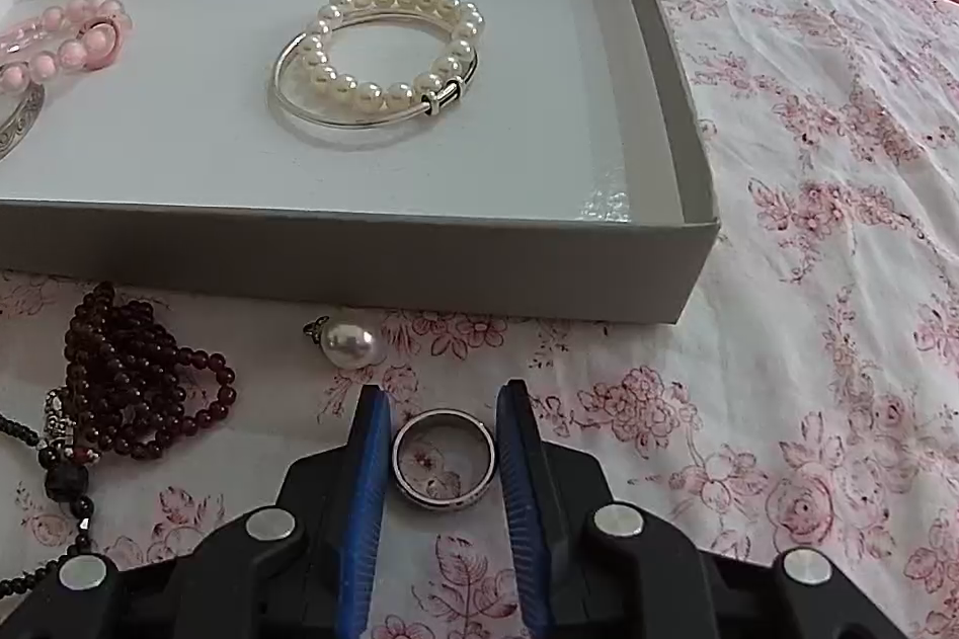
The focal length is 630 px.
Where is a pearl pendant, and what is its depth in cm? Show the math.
Pixel: (352, 347)
Endpoints: (327, 316), (369, 365)
Size in pixels = sqrt((369 - 327)^2 + (365 - 316)^2) = 65 px
Actual size: about 1.4 cm
Distance from the camera = focal length * actual size / size in pixels = 630 * 1.4 / 65 = 13.6 cm
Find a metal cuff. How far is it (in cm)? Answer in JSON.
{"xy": [425, 498], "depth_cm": 11.6}
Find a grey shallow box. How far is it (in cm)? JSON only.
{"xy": [560, 191], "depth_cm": 16.9}
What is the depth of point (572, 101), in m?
0.194
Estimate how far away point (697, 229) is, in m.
0.115
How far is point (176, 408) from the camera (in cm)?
12.6
